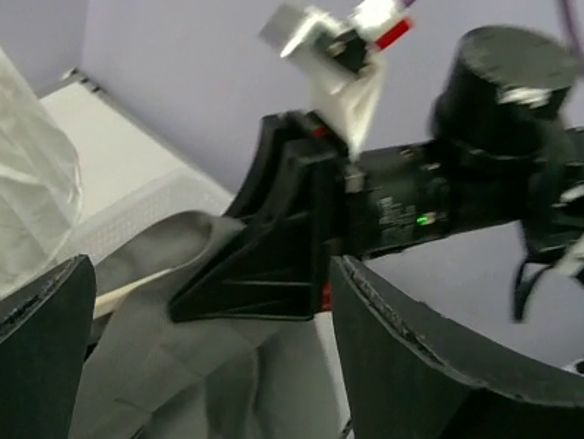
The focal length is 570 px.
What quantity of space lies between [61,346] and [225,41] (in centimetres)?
79.3

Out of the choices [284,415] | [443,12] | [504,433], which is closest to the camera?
[504,433]

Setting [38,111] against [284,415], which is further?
[284,415]

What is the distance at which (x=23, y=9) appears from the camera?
813 millimetres

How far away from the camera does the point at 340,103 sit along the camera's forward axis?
0.269 m

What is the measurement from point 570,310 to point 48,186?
2.293 feet

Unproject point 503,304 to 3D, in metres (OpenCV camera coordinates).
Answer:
(0.304, 0.122, 0.863)

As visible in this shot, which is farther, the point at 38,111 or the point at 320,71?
the point at 38,111

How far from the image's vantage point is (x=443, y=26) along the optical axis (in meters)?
0.692

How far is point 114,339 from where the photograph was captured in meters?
0.288

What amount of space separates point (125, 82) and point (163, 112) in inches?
3.64

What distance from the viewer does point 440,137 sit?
30.1 centimetres

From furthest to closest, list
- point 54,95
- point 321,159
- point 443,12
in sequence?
point 54,95
point 443,12
point 321,159

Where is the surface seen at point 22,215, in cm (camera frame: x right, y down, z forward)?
(-20.2, -0.3, 41.0)

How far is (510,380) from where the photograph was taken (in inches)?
2.97

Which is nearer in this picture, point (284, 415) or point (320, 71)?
point (320, 71)

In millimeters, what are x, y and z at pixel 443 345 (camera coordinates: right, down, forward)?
(23, 19, 91)

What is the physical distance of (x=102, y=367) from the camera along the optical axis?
292mm

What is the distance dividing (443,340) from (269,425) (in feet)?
1.196

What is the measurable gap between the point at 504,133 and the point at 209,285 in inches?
6.41

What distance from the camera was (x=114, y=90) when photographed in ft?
3.378

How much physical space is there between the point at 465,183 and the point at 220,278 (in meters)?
0.137

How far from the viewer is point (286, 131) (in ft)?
0.973
